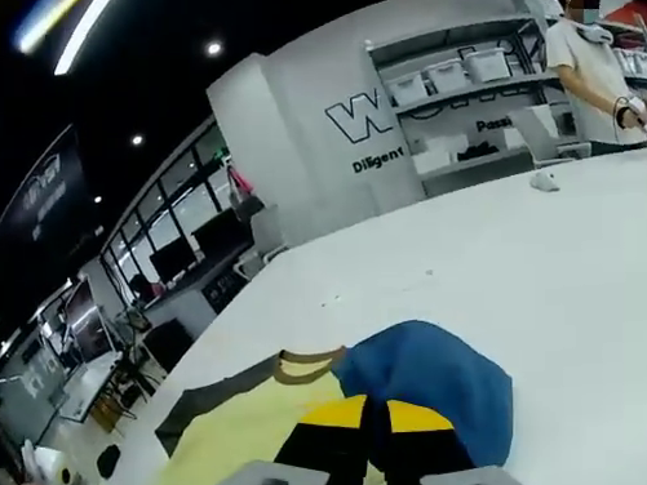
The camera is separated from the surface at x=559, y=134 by 152 cm.
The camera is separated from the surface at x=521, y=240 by 42 cm.
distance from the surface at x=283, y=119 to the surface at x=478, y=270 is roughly 253 cm
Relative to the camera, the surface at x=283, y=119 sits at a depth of 248 cm.
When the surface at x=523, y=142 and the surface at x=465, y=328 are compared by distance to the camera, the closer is the surface at x=465, y=328.
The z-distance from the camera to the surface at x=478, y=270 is 40 cm.
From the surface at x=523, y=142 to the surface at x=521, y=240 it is 186 cm.
